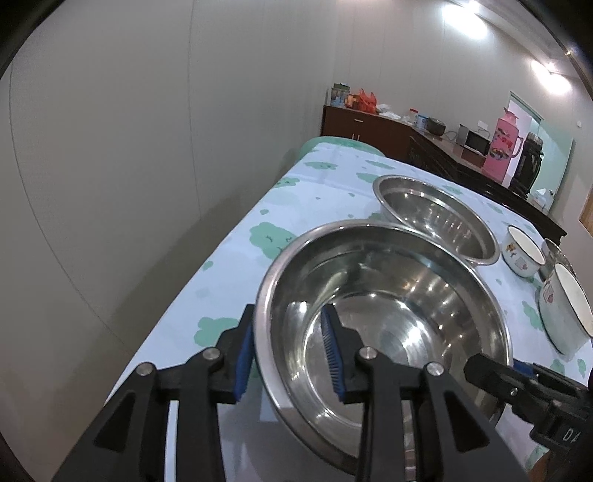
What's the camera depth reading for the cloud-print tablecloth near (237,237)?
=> 0.241m
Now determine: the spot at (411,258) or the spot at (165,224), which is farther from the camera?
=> The spot at (165,224)
